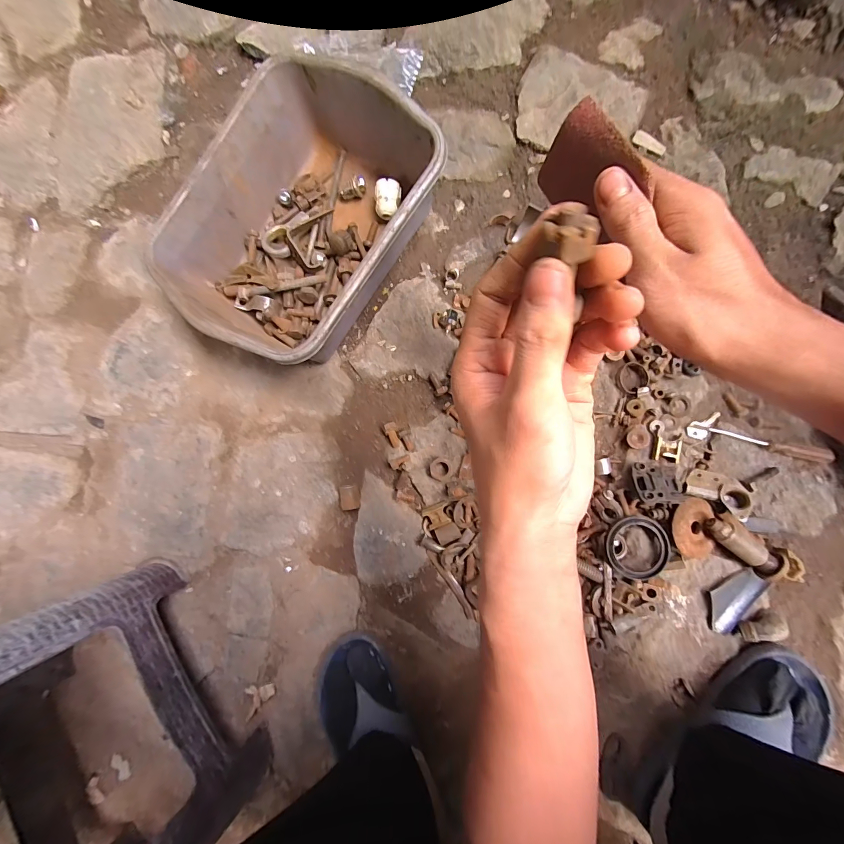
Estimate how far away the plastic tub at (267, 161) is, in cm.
47.6
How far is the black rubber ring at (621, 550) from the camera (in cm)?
44.4
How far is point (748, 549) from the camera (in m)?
0.42
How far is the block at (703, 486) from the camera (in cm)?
44.9
